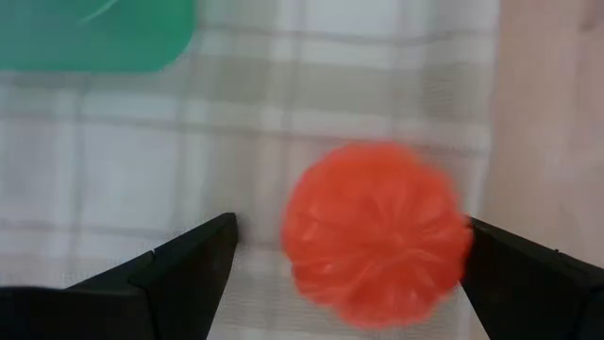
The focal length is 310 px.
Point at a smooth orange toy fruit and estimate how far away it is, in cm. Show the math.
Position in the image: (376, 235)
Endpoints: (333, 309), (419, 161)
Size in the image = √((419 - 333)² + (309 - 161)²) = 171 px
True size ≈ 4.3 cm
Distance from the camera = focal length × true size / size in the image = 310 × 4.3 / 171 = 7.8 cm
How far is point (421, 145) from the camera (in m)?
0.101
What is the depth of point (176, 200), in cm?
10.7
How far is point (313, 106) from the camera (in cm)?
10.6
